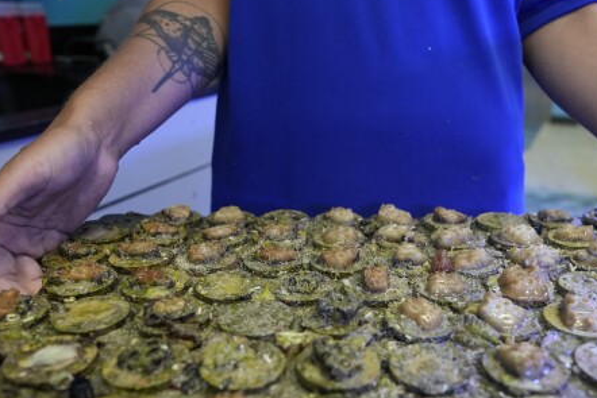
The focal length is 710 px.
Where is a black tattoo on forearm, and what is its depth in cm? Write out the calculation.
Pixel: (183, 45)
Edges: (157, 8), (210, 80)
Span in the image = sqrt((210 - 157)^2 + (80 - 8)^2) = 89 px
True span: about 7.5 cm
Distance = focal length * true span / span in the image = 710 * 7.5 / 89 = 59.8 cm
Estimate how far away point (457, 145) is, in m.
0.590
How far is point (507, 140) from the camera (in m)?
0.594
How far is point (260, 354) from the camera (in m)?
0.416
